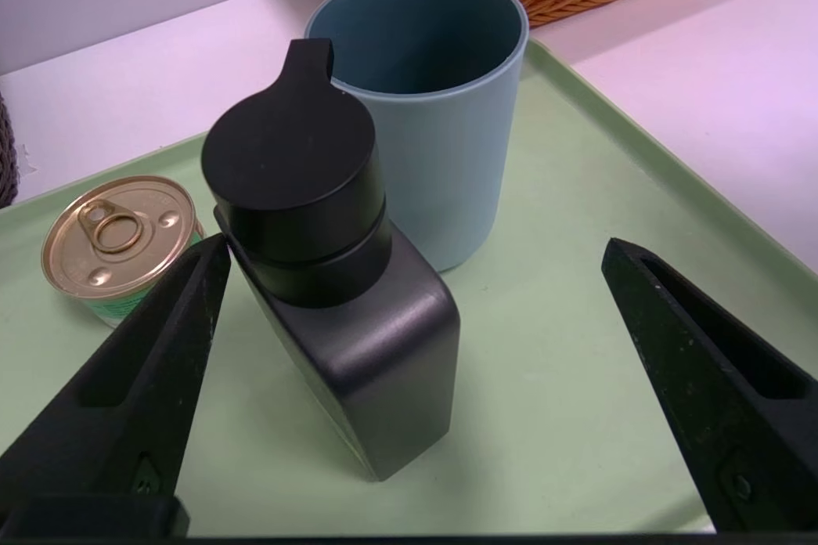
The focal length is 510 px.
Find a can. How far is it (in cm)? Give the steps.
Pixel: (126, 229)
Opposite edges: (65, 294), (174, 181)
Size in pixels = √((174 - 65)² + (294 - 181)²) = 157 px
Physical size ≈ 6.7 cm
Depth = focal length · physical size / size in pixels = 510 · 6.7 / 157 = 21.8 cm
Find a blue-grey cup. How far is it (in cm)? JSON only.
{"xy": [429, 37], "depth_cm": 19.5}
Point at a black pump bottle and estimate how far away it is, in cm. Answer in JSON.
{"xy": [356, 301], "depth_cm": 11.0}
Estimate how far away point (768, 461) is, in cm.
7.1
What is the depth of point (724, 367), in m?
0.080
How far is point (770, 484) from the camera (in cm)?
7.1
